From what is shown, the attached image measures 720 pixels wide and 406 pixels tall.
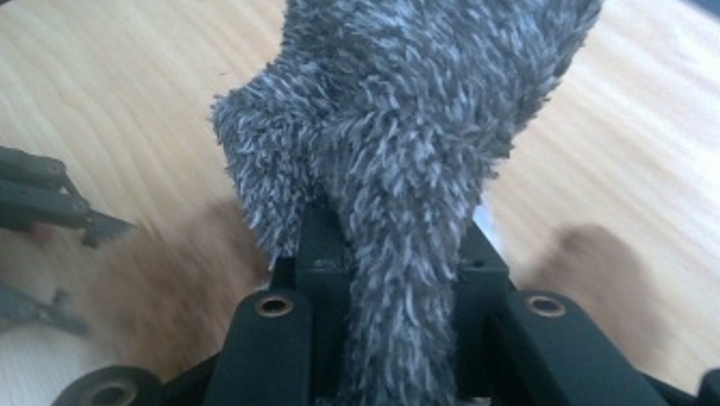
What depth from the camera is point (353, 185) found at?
0.085m

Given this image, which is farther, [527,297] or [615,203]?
[615,203]

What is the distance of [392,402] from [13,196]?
217 millimetres

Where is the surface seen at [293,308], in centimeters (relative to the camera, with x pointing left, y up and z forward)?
(1.0, -1.6, 7.2)

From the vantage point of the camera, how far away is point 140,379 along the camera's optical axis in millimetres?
59

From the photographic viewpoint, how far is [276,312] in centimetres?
7.1

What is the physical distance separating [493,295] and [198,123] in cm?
26.6

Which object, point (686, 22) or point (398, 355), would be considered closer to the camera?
point (398, 355)

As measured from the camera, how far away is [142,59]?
0.328 meters

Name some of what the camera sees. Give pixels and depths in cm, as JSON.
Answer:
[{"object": "grey cloth", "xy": [422, 84], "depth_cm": 9.1}]

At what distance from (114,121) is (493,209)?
24.9cm

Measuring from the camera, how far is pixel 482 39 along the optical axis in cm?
9.4

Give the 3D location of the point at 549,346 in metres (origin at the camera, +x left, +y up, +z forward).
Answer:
(-0.025, -0.019, 0.064)

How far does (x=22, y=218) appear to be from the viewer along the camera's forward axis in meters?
0.216

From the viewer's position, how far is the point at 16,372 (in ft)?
0.766

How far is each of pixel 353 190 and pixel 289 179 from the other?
0.024 metres

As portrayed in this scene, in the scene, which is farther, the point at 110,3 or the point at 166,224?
the point at 110,3

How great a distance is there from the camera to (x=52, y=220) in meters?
0.218
